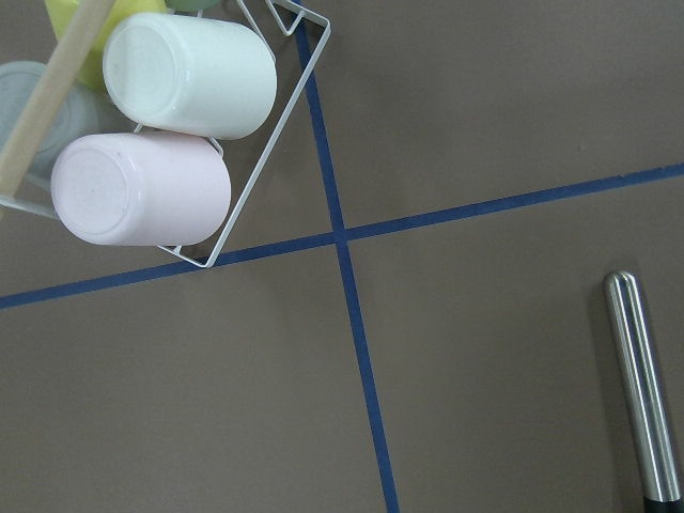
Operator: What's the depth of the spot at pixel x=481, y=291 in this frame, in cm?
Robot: 40 cm
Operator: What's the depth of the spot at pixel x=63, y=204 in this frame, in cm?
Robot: 26 cm
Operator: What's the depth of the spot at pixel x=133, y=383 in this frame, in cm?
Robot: 41 cm
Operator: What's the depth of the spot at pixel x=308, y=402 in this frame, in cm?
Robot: 40 cm
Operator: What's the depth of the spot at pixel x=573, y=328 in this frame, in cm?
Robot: 40 cm
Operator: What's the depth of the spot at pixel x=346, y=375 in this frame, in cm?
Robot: 40 cm
